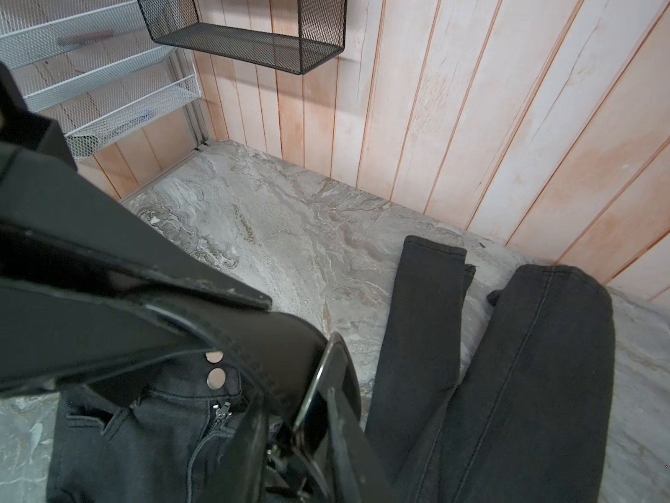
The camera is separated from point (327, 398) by 8.2 centimetres.
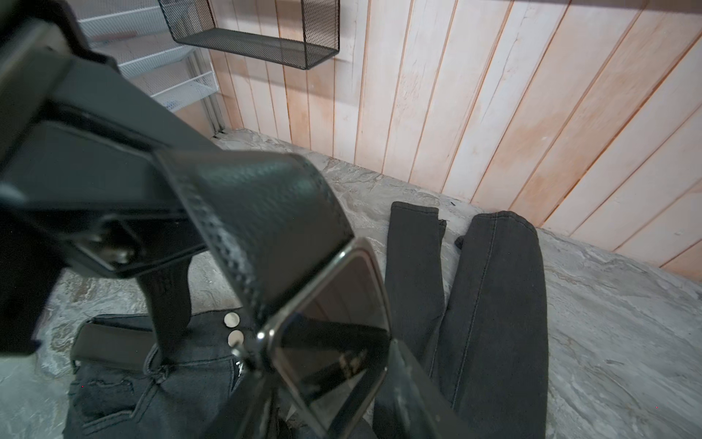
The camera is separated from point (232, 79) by 70.6 centimetres.
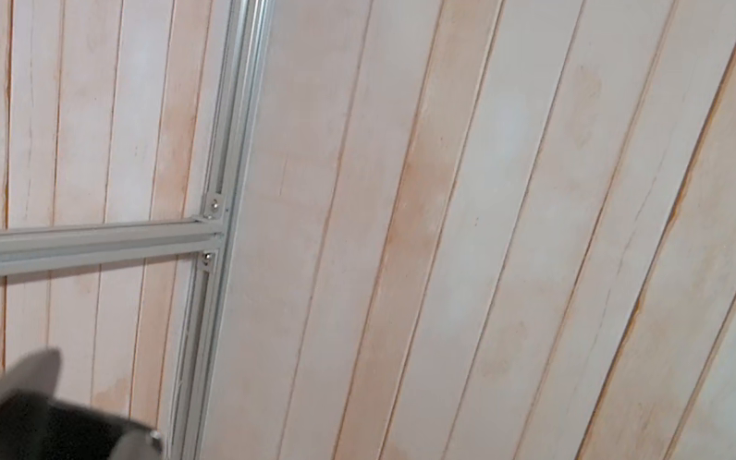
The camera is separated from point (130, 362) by 67.1 centimetres.
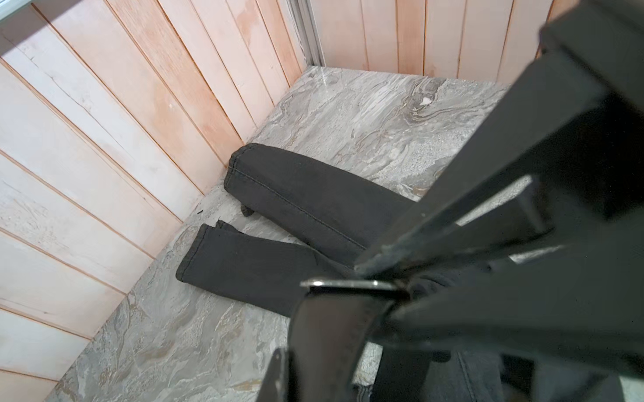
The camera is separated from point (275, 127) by 61.9 centimetres.
